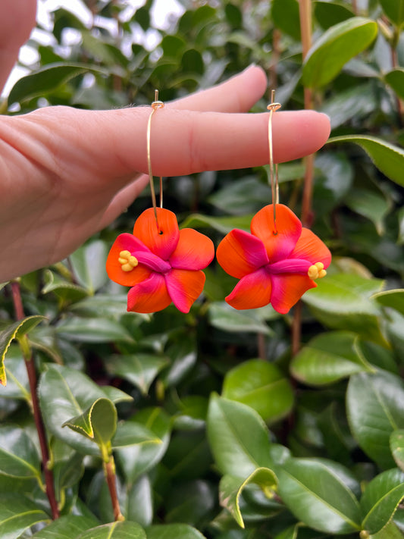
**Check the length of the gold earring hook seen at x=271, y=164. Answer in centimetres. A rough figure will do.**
4 centimetres

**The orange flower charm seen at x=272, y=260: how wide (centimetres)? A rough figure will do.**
3 centimetres

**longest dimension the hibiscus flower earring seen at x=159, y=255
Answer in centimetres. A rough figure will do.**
6 centimetres

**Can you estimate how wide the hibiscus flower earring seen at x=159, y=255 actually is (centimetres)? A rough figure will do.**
3 centimetres

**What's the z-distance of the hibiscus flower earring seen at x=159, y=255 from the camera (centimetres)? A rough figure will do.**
18 centimetres

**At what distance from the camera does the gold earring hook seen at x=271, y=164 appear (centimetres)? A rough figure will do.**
16 centimetres

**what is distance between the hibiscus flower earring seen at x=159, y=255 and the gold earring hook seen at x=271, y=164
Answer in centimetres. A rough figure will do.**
4 centimetres

